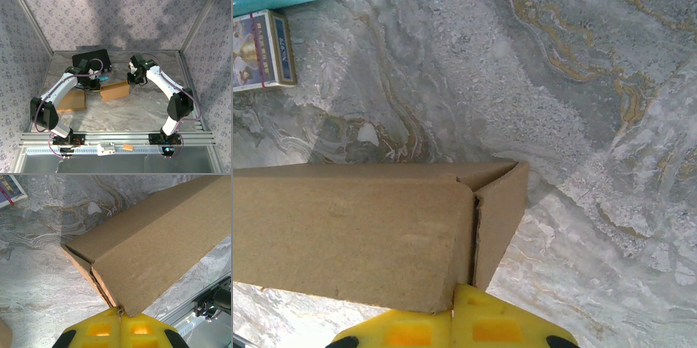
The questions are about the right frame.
### How far must you still advance to be level with the small printed card box at (x=246, y=51)? Use cm.
22.0 cm

### How far is the small printed card box at (x=246, y=51) laterally from where the fingertips are? Use cm.
left: 17.7 cm

